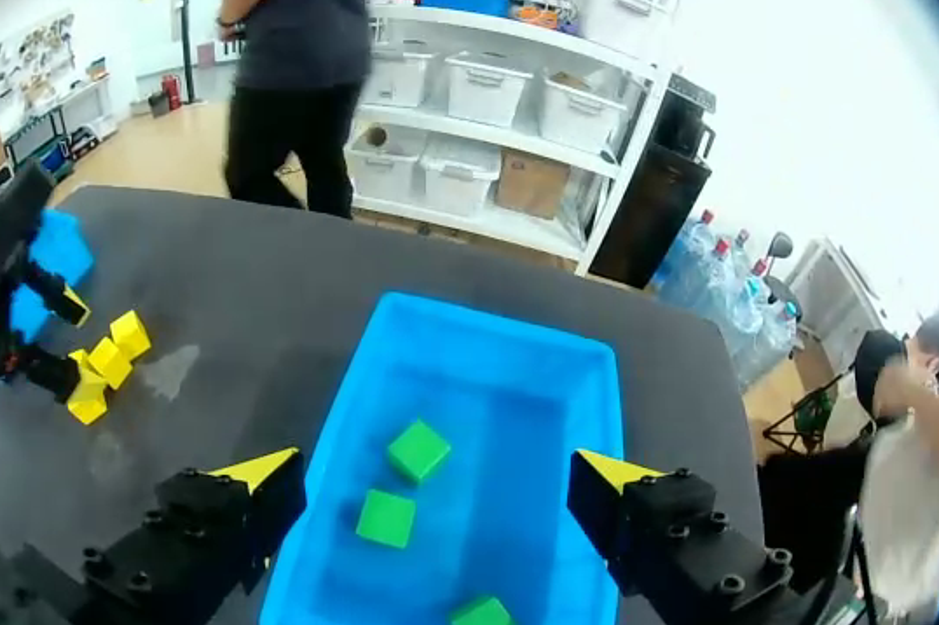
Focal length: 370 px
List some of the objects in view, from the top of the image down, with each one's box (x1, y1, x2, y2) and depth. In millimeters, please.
white metal shelf: [370, 0, 656, 80]; 878 mm
black mini fridge: [590, 75, 716, 288]; 1120 mm
white metal shelf: [358, 91, 620, 178]; 1121 mm
cardboard box: [496, 150, 571, 220]; 1394 mm
white metal shelf: [354, 178, 585, 260]; 1457 mm
plastic water bottle: [655, 209, 716, 307]; 1247 mm
plastic water bottle: [684, 239, 737, 323]; 1129 mm
plastic water bottle: [719, 278, 764, 358]; 1010 mm
green cube: [387, 419, 450, 485]; 229 mm
green cube: [356, 491, 415, 548]; 195 mm

